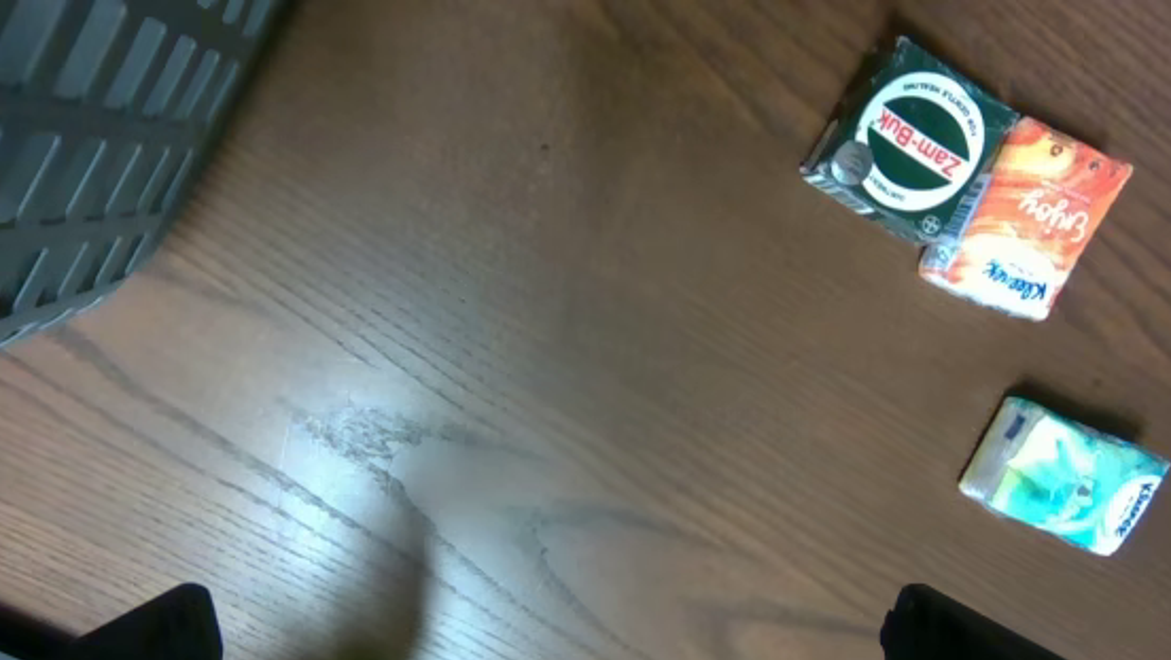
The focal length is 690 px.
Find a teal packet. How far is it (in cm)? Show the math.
Location: (1057, 476)
Endpoints: (1041, 529), (1085, 425)
Size in the image = √((1085 - 1041)² + (529 - 425)²) = 113 px
True size ≈ 5.2 cm
Distance = focal length · true size / size in the image = 690 · 5.2 / 113 = 31.8 cm
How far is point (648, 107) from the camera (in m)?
0.304
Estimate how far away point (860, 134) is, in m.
0.285
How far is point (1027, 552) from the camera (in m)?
0.359
